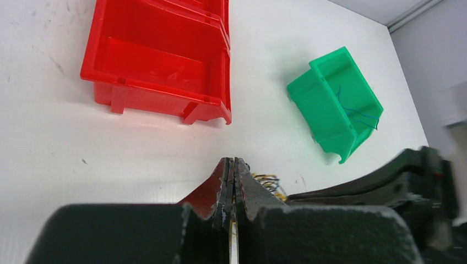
<question>With columns numbered from the left edge, is the column shift that would bring the green bin seen at (333, 96) to the centre positive or negative?
Options: negative | positive</question>
<answer>negative</answer>
<question>Were the green bin seen at (333, 96) exchanged with an item placed at the very middle of the picture, in which direction, left or right, would the item be carried?
Options: right | left</question>
<answer>right</answer>
